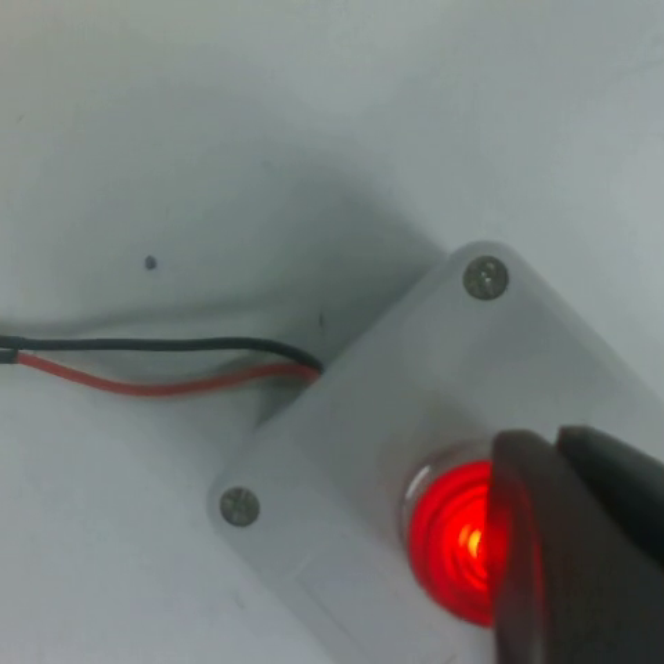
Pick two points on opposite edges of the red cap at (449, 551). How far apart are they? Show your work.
True size ≈ 2.3 cm
Edges: (449, 471), (450, 611)
Size in pixels = √((450 − 449)² + (611 − 471)²) = 140 px
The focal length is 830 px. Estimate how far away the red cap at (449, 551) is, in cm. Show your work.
Depth = focal length × true size / size in pixels = 830 × 2.3 / 140 = 13.6 cm
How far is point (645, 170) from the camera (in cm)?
20.5
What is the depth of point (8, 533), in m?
0.234
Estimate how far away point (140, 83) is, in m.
0.225
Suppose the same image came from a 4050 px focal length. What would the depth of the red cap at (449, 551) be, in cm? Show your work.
Depth = focal length × true size / size in pixels = 4050 × 2.3 / 140 = 66.5 cm
